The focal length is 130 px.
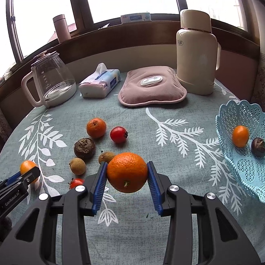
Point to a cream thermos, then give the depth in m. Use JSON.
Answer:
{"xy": [195, 53], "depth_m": 0.241}

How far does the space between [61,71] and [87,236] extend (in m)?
0.47

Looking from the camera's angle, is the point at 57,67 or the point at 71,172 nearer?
the point at 71,172

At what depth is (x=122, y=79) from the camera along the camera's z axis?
44.0 centimetres

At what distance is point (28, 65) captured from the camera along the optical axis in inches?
17.26

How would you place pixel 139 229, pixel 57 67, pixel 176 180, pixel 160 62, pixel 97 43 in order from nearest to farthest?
pixel 139 229, pixel 176 180, pixel 57 67, pixel 97 43, pixel 160 62

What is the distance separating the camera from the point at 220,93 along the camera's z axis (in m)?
0.30

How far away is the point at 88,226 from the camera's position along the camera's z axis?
0.12 m

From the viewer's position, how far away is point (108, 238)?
11.2 centimetres

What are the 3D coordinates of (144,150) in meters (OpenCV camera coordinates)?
(0.020, 0.030, 0.202)

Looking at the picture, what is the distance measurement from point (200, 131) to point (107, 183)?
187mm

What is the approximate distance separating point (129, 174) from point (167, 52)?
556 mm

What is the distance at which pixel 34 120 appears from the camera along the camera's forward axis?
1.090ft

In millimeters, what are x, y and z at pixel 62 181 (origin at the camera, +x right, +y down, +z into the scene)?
(-116, 83, 177)

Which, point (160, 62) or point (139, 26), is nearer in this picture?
point (139, 26)

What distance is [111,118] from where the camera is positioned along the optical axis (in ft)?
0.90

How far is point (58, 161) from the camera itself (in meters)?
0.21

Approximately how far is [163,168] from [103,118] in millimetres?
173

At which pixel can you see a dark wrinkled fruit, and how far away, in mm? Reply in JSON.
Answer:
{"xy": [84, 148], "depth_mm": 200}
